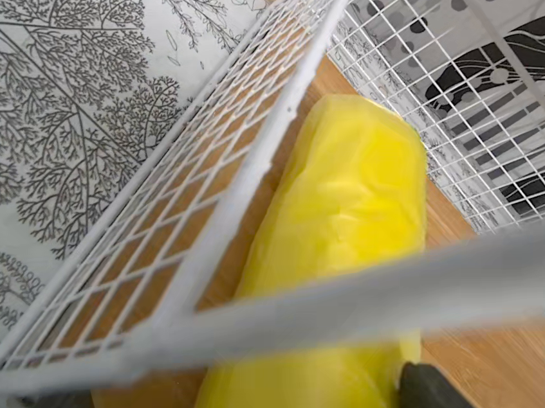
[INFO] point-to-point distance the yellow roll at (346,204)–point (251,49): 8.8 cm
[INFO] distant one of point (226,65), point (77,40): point (226,65)
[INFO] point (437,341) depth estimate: 21.2 cm
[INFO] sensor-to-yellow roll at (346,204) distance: 12.1 cm
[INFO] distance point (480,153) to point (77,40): 33.0 cm
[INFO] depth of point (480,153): 37.0 cm
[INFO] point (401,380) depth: 9.9 cm
